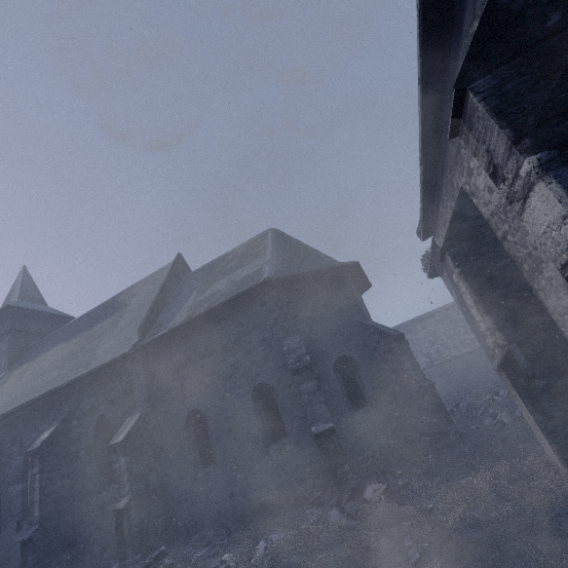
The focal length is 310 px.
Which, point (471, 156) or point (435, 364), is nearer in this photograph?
point (471, 156)

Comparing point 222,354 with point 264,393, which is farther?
point 222,354

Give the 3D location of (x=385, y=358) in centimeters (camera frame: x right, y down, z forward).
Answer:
(357, 262, 1078)

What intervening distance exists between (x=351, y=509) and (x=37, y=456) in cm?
1195

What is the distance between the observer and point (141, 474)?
33.8 feet

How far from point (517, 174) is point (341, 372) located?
8973 mm

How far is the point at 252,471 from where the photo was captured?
992 centimetres

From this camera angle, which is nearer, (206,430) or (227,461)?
(227,461)

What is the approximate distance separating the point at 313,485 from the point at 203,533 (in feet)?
13.2

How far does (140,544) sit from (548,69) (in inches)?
525

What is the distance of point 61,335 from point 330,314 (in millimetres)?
17821

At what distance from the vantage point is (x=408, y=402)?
10.1 metres

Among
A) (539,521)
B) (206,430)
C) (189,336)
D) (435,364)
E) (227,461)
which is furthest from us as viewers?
(435,364)

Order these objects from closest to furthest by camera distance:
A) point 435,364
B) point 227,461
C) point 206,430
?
1. point 227,461
2. point 206,430
3. point 435,364

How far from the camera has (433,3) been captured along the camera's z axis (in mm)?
4151

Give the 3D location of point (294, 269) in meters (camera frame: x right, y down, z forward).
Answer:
(0.43, -0.55, 12.26)

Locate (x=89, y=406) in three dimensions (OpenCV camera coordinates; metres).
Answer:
(-7.99, 5.08, 12.92)

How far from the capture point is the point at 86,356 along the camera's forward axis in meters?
14.8

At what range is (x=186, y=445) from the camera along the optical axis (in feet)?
36.4

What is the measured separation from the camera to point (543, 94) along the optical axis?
2521mm

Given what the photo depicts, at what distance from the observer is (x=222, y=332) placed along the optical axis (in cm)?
1172

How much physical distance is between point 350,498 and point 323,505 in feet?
3.24

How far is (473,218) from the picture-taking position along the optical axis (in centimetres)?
648
